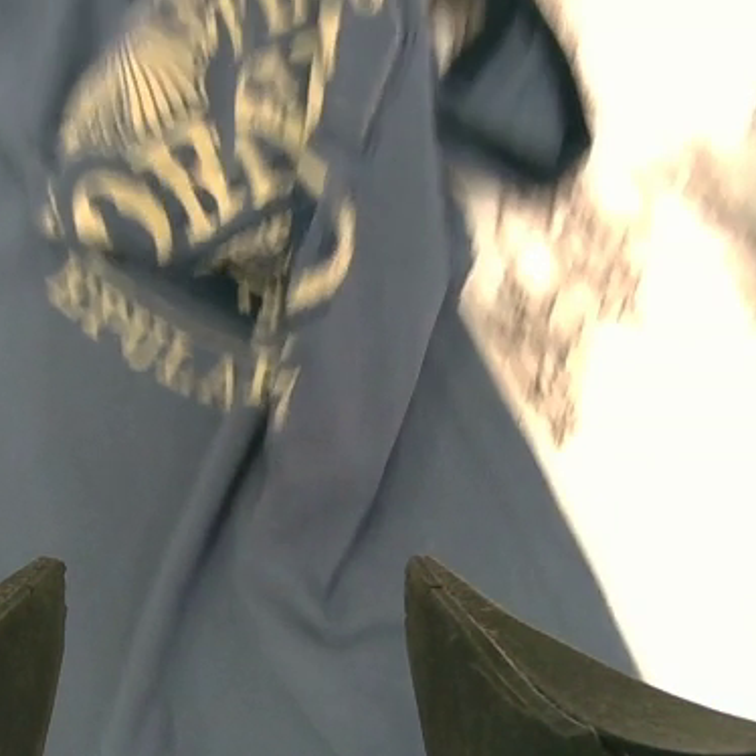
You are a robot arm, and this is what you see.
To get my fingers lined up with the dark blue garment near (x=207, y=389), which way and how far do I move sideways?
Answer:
Left: 16 mm.
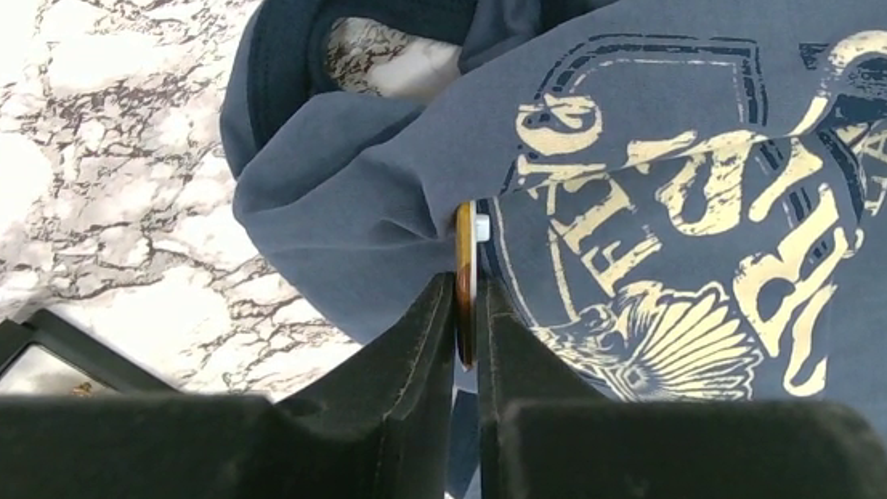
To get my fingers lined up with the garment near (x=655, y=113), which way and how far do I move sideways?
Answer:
Right: 43 mm.
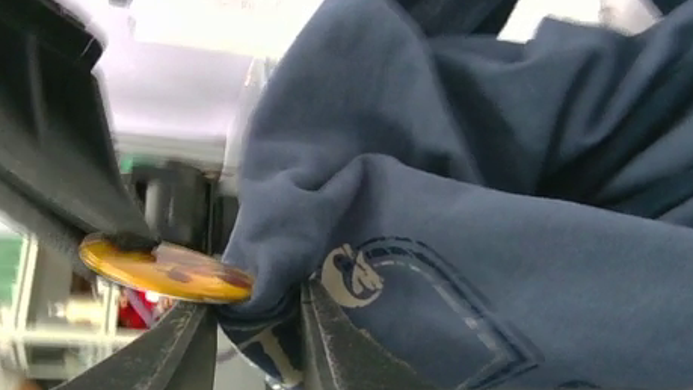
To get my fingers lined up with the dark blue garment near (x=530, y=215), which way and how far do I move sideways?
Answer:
Right: 62 mm.
